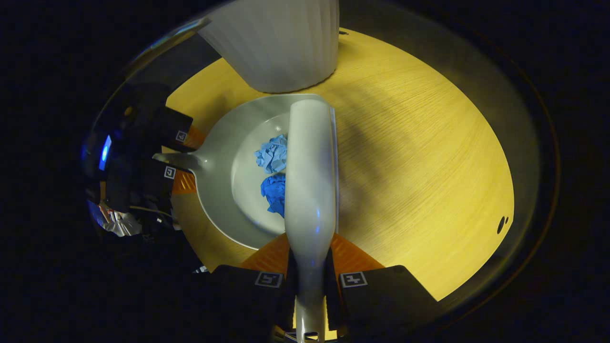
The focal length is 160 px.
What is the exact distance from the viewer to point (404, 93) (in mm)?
144

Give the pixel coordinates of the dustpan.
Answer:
[224,166]

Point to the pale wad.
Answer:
[271,153]

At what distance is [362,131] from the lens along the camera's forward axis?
15.1cm

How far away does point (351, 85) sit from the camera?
154 mm

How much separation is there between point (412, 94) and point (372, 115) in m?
0.09

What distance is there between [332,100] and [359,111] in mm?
34

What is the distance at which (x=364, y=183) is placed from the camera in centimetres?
15.1

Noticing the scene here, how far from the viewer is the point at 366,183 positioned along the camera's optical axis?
151mm

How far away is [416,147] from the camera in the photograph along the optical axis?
0.14 m

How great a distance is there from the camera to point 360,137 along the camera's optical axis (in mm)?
151

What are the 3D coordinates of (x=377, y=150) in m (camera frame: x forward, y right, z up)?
(0.148, 0.076, 0.031)

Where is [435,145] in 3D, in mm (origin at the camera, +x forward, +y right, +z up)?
(135, 160, 42)

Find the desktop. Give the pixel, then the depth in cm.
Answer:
(419, 166), 13.7 cm

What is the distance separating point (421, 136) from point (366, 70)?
12.8cm

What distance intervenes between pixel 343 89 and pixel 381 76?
69mm

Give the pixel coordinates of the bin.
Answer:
[281, 43]

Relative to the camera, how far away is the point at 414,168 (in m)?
0.14
